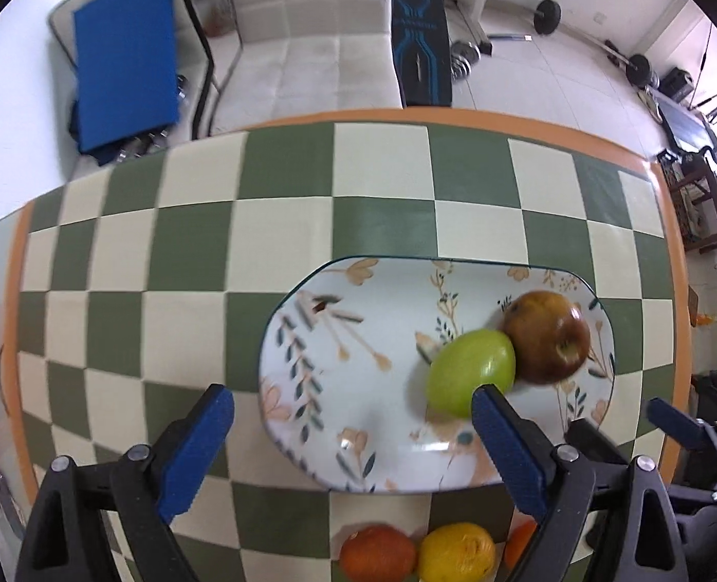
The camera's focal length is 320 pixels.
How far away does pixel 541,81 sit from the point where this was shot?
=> 1.170 m
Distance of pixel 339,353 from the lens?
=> 0.216 m
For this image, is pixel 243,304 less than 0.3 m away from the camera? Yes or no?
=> yes
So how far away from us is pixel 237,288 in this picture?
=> 0.229 m
